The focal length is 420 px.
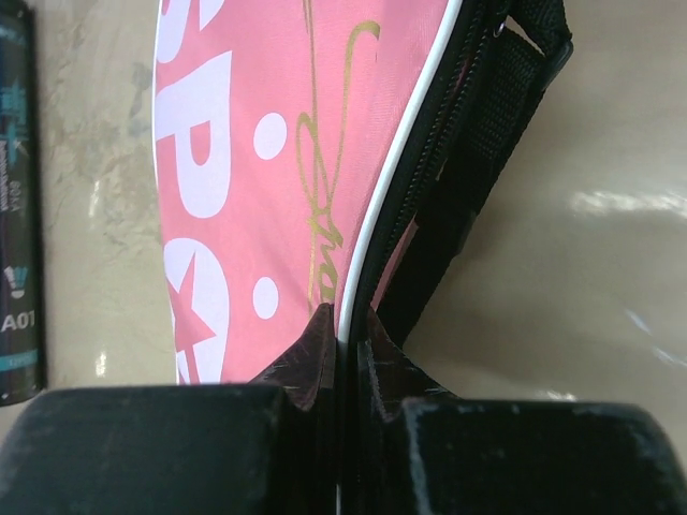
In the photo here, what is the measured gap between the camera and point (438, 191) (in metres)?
0.121

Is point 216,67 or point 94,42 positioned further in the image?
point 94,42

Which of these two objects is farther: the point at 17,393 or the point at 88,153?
the point at 17,393

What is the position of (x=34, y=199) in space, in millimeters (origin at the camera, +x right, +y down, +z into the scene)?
(-317, -65, 416)

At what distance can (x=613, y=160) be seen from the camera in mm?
159

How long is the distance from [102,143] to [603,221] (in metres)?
0.375

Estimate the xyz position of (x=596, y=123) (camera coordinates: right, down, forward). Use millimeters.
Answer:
(94, -54, 161)

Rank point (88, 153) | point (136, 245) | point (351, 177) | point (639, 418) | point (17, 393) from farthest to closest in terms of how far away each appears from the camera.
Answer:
point (17, 393) → point (88, 153) → point (136, 245) → point (351, 177) → point (639, 418)

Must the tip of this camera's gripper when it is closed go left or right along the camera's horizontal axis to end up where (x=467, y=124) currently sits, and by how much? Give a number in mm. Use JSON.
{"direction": "right", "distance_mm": 33}

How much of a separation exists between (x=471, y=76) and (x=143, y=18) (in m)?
0.317

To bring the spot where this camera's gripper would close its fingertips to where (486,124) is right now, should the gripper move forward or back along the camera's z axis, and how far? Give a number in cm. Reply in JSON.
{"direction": "back", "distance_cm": 3.5}

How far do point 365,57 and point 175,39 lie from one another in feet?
0.455

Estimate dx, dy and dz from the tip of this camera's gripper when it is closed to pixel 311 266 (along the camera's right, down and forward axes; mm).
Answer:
(-14, -17, 8)

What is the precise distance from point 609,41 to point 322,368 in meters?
0.164

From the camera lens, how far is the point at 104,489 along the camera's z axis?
0.029m

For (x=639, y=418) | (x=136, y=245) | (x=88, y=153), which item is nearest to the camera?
(x=639, y=418)

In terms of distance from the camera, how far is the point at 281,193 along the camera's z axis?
16.7cm

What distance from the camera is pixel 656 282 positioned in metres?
0.153

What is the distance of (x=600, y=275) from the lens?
0.535 feet

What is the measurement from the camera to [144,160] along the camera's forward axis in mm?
323

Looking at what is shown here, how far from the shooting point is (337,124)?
145mm

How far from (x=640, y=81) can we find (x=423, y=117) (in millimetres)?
110

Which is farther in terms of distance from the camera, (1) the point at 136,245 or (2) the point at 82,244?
(2) the point at 82,244

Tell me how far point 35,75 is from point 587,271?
1.686 ft

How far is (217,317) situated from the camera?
0.203m

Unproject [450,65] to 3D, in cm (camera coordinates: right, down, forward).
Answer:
(2.3, -4.6, 9.6)

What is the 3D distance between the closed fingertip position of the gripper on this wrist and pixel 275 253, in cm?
4.3
